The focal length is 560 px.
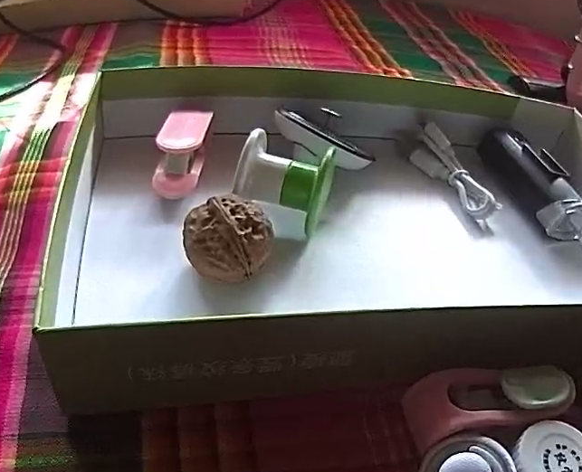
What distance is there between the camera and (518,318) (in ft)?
0.479

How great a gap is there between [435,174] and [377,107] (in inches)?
1.70

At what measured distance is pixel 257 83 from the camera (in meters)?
0.244

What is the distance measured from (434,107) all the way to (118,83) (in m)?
0.148

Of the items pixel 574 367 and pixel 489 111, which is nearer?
pixel 574 367

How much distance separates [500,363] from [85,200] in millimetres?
157

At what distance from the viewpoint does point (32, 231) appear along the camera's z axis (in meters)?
0.200

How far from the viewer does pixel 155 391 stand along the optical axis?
14.0 centimetres

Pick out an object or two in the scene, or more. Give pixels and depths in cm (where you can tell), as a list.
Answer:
- white capped bottle (556, 470): 12.3 cm
- cable (461, 176)
- black torch (533, 181): 23.5 cm
- green spool (293, 190): 19.6 cm
- box (384, 335): 14.0 cm
- pale green lid (541, 388): 13.9 cm

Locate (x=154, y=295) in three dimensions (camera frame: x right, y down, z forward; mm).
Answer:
(-45, 18, 177)

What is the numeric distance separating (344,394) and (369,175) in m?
0.117

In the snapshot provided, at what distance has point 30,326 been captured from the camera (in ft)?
0.540

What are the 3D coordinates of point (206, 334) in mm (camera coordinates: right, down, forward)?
(-20, 22, 129)

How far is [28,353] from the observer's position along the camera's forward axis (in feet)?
0.514

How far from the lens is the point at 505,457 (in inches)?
4.79

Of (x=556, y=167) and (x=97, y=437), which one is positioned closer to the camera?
(x=97, y=437)

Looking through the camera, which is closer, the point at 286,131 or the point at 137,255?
the point at 137,255

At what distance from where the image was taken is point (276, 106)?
0.828ft
